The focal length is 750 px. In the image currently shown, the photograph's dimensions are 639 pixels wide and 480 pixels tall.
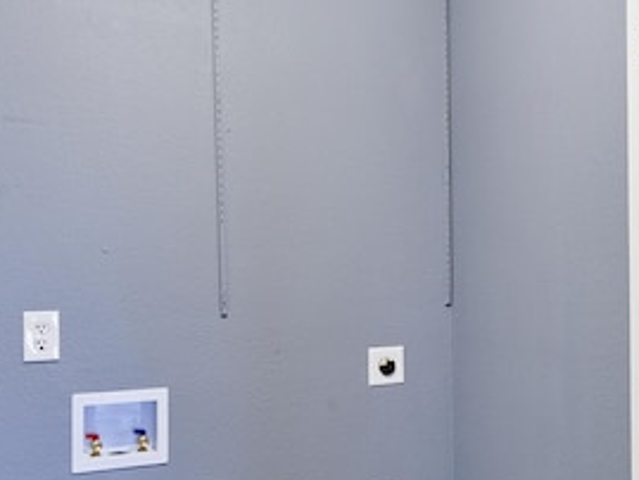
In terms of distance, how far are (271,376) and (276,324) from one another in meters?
0.15

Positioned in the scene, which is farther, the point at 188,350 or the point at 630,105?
the point at 188,350

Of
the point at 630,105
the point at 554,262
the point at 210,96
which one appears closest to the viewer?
the point at 630,105

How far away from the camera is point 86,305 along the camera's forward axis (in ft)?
6.95

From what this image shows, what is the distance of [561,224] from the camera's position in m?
1.86

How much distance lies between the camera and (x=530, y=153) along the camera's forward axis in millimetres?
1995

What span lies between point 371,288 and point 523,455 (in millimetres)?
683

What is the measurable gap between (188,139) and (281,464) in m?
0.97

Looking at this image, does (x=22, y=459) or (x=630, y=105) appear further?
(x=22, y=459)

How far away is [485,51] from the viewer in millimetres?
2220

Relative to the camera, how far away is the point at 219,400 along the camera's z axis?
7.22 ft

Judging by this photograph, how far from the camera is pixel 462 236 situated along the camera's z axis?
92.7 inches

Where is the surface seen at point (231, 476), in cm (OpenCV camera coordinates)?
(-23, 67, 220)

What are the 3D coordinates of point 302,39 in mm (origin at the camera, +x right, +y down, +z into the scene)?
(-36, -598, 2313)

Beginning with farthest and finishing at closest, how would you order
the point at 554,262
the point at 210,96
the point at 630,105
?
the point at 210,96
the point at 554,262
the point at 630,105

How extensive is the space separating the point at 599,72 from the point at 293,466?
4.61 ft

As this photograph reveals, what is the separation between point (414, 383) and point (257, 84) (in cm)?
103

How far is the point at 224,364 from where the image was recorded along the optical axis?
2210mm

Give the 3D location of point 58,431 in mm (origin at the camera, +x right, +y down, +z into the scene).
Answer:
(-651, 494, 2087)

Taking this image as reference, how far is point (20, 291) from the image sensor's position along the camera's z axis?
2080 mm

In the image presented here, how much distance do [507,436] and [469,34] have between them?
1.23 metres

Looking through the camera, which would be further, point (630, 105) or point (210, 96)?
point (210, 96)

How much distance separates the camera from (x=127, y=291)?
2.14 meters
